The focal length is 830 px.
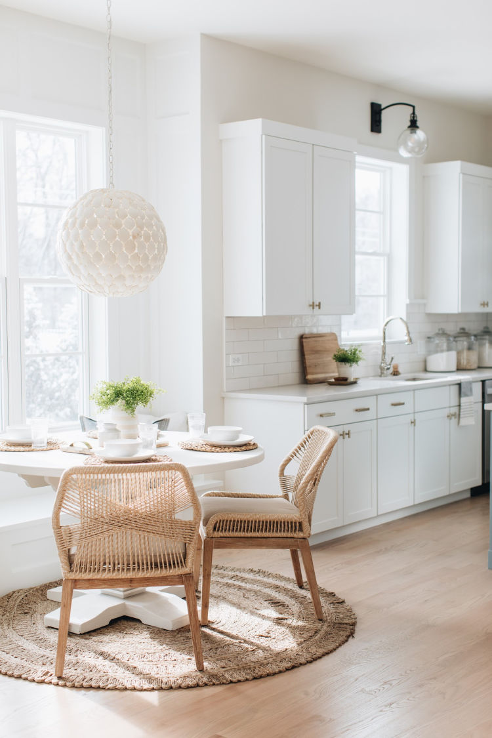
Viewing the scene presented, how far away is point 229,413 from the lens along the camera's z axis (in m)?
4.95

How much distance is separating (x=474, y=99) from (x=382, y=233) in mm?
1316

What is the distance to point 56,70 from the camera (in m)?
4.50

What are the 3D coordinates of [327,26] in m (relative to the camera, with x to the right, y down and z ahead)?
(0.46, -1.94, 4.70)

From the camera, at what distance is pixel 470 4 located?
14.5 feet

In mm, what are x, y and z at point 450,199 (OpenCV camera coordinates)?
(1560, -1292, 6332)

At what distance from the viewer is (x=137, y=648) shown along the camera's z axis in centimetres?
327

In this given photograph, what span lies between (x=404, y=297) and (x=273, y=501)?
307 cm

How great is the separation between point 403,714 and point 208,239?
9.57ft

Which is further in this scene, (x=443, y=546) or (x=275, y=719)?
(x=443, y=546)

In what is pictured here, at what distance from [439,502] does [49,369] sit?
2846 mm

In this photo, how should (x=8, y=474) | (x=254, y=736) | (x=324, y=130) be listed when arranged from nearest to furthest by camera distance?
(x=254, y=736) < (x=8, y=474) < (x=324, y=130)

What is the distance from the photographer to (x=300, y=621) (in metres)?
3.54

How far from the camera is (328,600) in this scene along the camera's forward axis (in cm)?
380

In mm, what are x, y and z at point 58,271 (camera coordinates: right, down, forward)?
(-1061, -554, 4699)

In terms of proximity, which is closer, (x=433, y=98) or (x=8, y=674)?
(x=8, y=674)

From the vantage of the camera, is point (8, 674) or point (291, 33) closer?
point (8, 674)

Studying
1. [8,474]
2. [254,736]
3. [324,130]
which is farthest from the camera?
[324,130]

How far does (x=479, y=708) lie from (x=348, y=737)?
491 mm

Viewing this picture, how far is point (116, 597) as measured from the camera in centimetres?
367

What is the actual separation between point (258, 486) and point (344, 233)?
5.63 ft

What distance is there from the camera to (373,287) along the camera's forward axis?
6.29 m

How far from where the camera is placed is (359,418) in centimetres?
494
